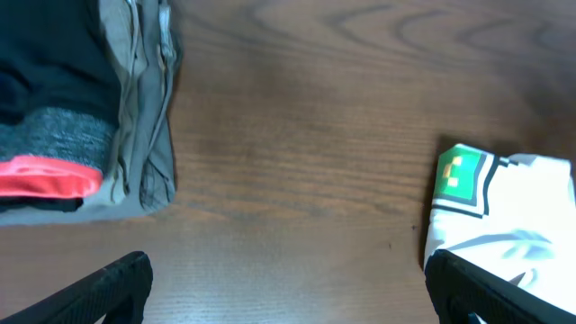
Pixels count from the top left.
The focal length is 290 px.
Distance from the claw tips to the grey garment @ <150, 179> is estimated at 23.4 centimetres.
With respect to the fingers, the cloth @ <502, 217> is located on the right.
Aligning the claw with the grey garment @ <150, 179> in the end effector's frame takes 13.6 centimetres left and 6.8 centimetres down.
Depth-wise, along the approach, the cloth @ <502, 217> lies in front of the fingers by 19.3 centimetres.
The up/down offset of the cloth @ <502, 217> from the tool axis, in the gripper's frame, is 12.5 centimetres down.
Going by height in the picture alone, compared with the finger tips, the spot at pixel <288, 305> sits lower.
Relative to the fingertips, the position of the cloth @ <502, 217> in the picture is higher.
